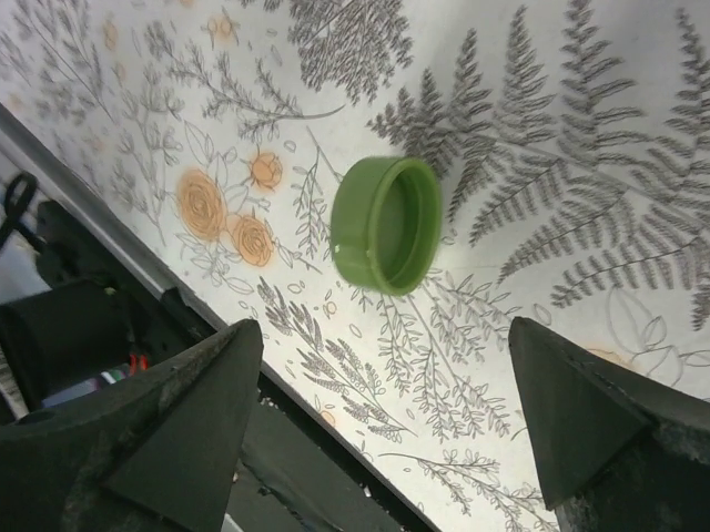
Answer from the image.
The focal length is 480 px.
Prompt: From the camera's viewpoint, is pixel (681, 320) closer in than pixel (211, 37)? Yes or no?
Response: Yes.

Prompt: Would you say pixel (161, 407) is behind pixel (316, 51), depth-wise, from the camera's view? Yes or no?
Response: No.

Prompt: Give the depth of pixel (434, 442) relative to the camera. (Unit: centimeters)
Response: 22.3

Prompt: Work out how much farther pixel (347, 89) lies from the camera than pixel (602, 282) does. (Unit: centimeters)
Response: 3.8

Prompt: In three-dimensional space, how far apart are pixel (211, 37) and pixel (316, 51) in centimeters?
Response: 6.4

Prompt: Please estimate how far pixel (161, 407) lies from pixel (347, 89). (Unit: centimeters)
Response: 15.2

